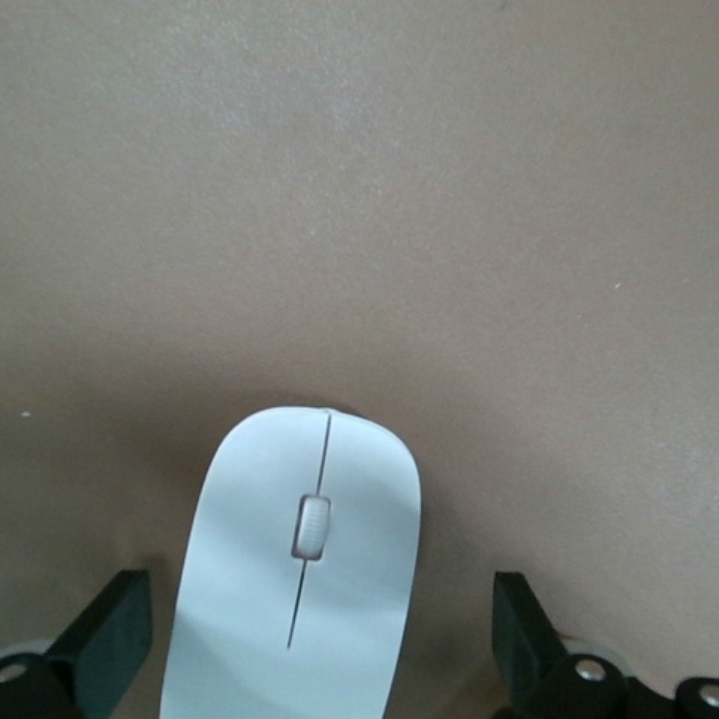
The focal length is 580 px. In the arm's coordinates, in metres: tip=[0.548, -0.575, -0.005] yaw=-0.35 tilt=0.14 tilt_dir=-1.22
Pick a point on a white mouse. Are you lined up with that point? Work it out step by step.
White mouse: pixel (300, 557)
Where the gripper would land: (323, 585)
Offset right in the image ~ -0.006 m
Offset up in the image ~ 0.014 m
Image right, in the arm's axes = (cos(yaw), sin(yaw)) = (cos(-0.35), sin(-0.35)) = (0.939, -0.343)
Image up, in the arm's axes = (-sin(yaw), cos(yaw)) = (0.343, 0.939)
Move = offset right * image right + offset up * image up = -0.006 * (0.939, -0.343) + 0.014 * (0.343, 0.939) = (-0.001, 0.015) m
Target = tip + move = (0.548, -0.575) + (-0.001, 0.015) = (0.547, -0.560) m
Distance to move = sqrt((-0.001)**2 + 0.015**2) = 0.015 m
Lined up (within 0.02 m)? 0.015 < 0.02, so yes
